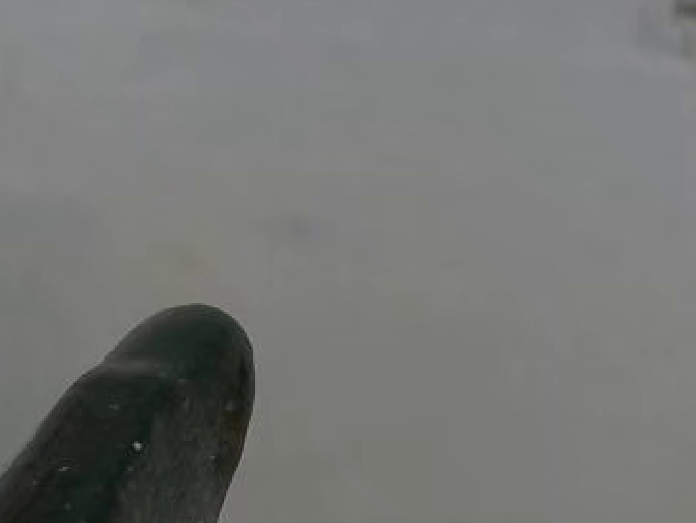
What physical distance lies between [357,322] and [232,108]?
15.1 cm

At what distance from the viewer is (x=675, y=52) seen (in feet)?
1.292

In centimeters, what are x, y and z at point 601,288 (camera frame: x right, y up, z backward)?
(15.6, -1.7, -46.5)

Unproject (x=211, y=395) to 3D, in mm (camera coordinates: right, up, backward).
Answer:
(-15, -15, -89)

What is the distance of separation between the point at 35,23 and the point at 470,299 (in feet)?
0.928

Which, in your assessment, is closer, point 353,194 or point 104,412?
point 104,412

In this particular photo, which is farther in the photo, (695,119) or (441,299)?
(441,299)

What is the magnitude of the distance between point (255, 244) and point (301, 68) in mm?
111

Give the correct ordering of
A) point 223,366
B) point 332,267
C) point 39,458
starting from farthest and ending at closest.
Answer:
point 332,267, point 223,366, point 39,458

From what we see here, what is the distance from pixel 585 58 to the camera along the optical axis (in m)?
0.401

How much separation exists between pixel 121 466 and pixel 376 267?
1.337 ft

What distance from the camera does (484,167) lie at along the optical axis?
43.7 cm

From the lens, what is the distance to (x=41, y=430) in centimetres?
7.4

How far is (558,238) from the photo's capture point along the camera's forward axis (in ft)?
1.485

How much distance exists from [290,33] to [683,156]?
22.4 centimetres

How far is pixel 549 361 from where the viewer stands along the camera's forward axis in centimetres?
49.2

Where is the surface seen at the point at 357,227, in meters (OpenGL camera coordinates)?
(0.007, 0.020, -0.462)

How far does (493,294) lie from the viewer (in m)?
0.474

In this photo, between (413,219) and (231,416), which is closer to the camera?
(231,416)

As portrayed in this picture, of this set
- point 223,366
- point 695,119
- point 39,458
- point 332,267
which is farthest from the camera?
point 332,267

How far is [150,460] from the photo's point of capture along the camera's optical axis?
71mm

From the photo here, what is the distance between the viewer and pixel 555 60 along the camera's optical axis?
40.3 centimetres

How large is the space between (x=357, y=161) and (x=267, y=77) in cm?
6.6
